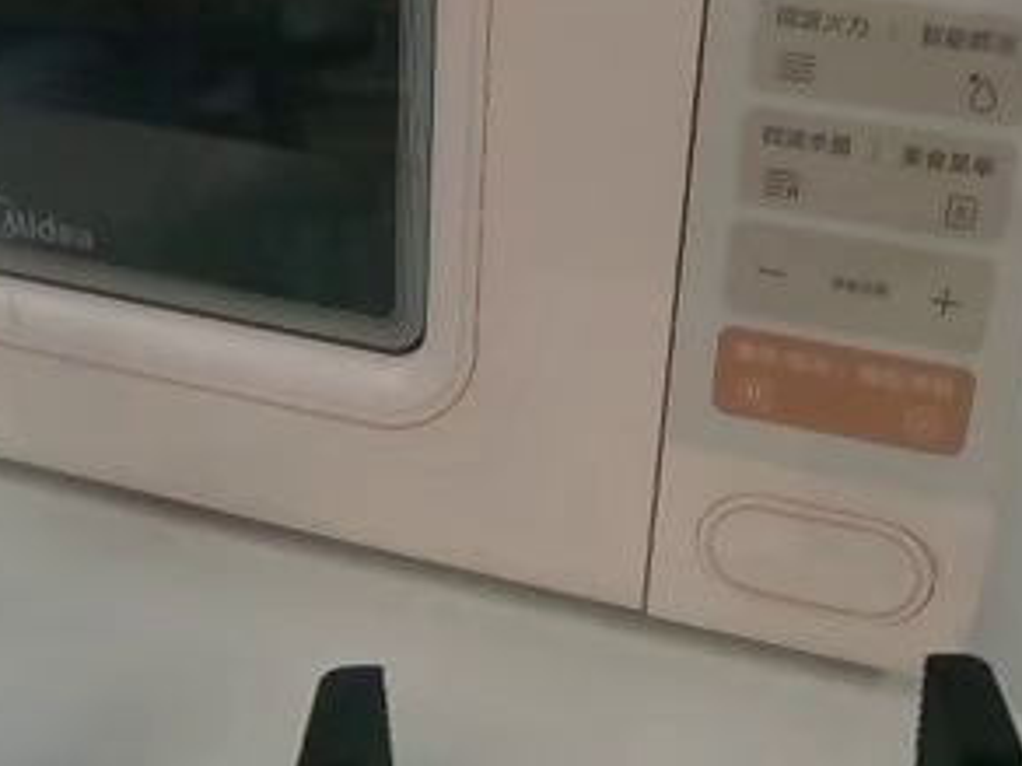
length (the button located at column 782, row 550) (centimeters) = 5.7
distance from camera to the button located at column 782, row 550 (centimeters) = 33.7
